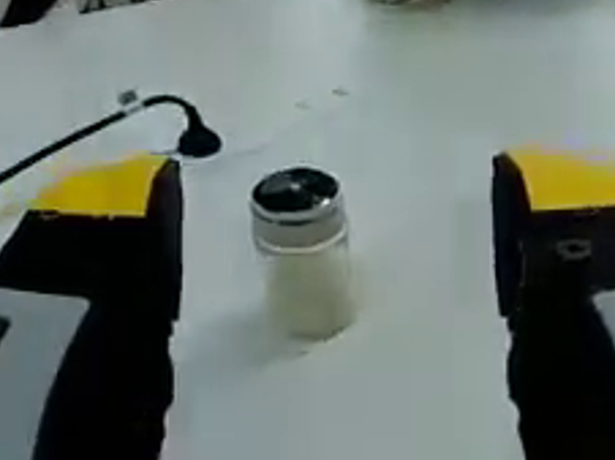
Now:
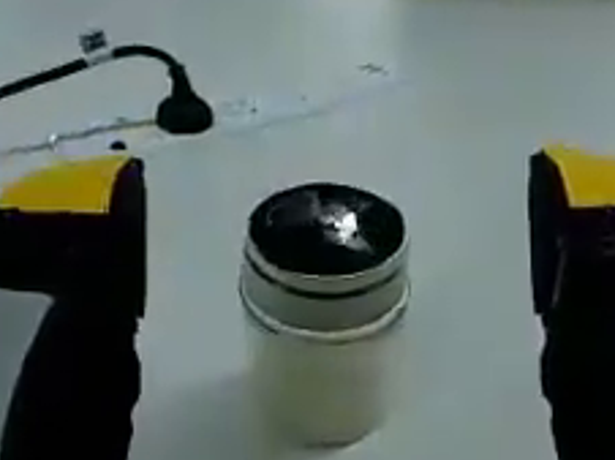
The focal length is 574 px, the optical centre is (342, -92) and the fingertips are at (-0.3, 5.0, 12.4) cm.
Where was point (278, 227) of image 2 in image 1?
[273, 192]
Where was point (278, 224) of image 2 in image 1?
[273, 192]
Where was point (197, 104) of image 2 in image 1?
[208, 134]
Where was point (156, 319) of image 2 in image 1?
[186, 316]
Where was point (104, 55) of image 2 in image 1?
[137, 107]
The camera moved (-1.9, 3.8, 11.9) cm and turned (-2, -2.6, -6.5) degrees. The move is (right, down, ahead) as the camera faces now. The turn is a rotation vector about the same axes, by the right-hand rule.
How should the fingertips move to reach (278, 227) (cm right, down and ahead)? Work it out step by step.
Same point in image 1: (273, 192)
Lens distortion: too large to triangulate
Depth: about 13.0 cm
Right of the camera: about -1.6 cm
Down from the camera: about 8.2 cm
Offset = (right, down, depth) - fingertips = (-1.6, 8.2, 13.0) - (-0.3, 5.0, 12.4) = (-1.3, 3.2, 0.6) cm
Between the fingers? no
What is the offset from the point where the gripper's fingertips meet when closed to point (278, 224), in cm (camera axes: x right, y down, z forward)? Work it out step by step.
Same point in image 1: (273, 192)
Lens distortion: too large to triangulate
Depth: about 13.1 cm
Right of the camera: about -1.6 cm
Down from the camera: about 8.1 cm
Offset = (right, down, depth) - fingertips = (-1.6, 8.1, 13.1) - (-0.3, 5.0, 12.4) = (-1.3, 3.1, 0.7) cm
Between the fingers? no
